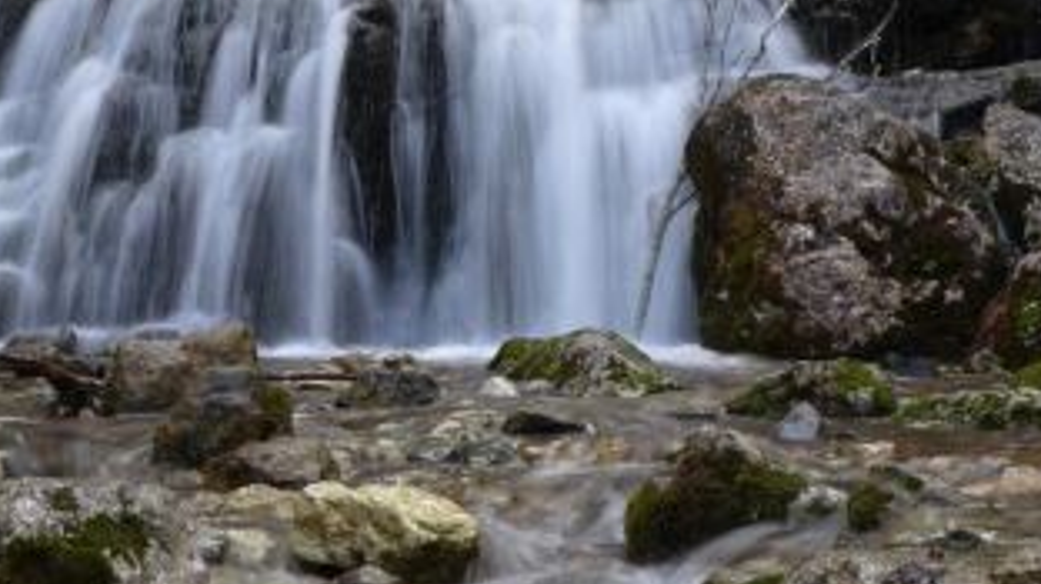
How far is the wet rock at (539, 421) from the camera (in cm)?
698.0
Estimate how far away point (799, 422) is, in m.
6.971
